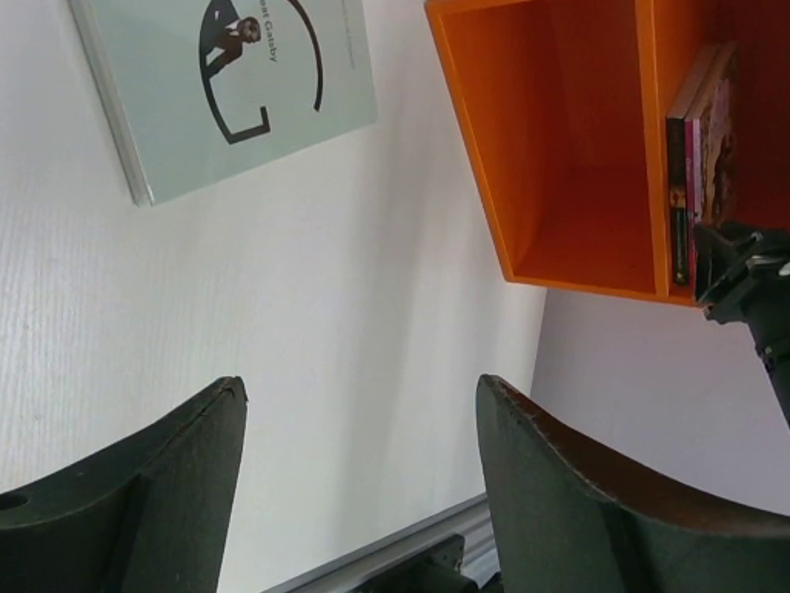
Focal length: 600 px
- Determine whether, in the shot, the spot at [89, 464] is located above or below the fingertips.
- The spot at [89, 464] appears below the fingertips in the shot.
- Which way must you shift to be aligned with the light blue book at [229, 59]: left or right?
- Confirmed: left.
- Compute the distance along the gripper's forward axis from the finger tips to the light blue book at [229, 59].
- 10.5 inches in the pointing direction.
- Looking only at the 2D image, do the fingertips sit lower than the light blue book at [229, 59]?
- Yes.
